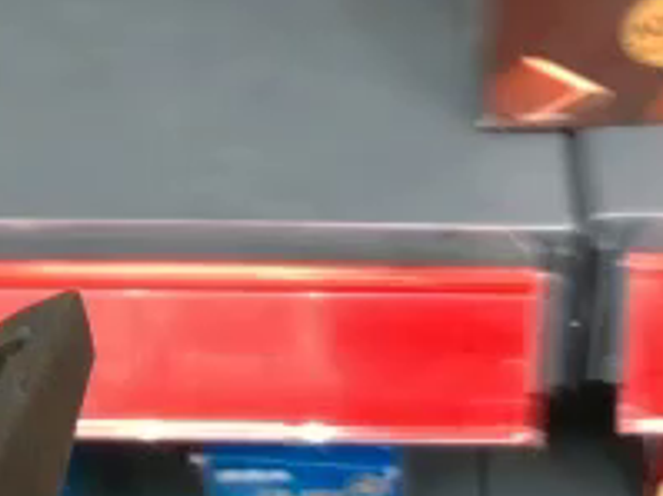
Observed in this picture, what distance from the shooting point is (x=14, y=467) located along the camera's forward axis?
4.07 inches

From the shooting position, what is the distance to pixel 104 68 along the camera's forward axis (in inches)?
10.86

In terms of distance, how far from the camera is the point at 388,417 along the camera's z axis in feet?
0.782

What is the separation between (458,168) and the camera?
24.1cm

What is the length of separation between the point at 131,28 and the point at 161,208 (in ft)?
0.225

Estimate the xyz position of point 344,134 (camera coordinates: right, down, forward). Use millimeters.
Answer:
(4, -25, 252)

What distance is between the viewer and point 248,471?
1.830 feet

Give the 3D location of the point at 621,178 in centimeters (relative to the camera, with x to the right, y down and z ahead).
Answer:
(6.3, -1.5, 23.4)

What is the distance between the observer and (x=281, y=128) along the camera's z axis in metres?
0.255

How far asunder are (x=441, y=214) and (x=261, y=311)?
0.043 meters

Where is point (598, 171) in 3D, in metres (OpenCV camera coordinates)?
(0.058, -0.016, 0.235)

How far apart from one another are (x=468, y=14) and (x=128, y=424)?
133mm

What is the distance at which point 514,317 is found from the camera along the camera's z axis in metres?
0.227

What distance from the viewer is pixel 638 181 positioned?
0.763ft

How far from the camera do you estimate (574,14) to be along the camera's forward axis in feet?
0.743

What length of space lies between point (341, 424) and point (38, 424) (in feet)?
0.441

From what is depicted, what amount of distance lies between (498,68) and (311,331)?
0.227 feet

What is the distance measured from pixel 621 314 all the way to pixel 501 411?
0.034m
